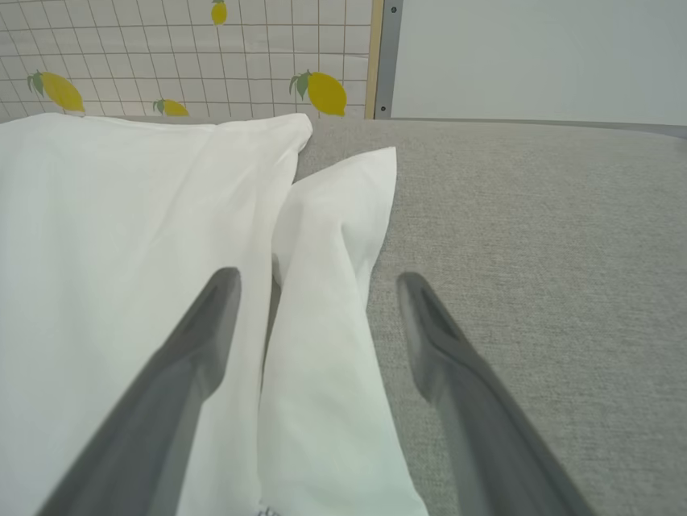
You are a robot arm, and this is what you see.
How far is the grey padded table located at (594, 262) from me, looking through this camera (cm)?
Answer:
21.6
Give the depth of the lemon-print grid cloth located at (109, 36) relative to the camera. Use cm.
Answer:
73.2
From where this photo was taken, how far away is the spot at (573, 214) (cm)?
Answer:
24.8
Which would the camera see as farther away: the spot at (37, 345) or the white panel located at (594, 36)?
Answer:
white panel located at (594, 36)
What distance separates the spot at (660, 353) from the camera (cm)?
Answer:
17.8
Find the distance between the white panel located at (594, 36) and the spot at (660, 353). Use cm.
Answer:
96.1
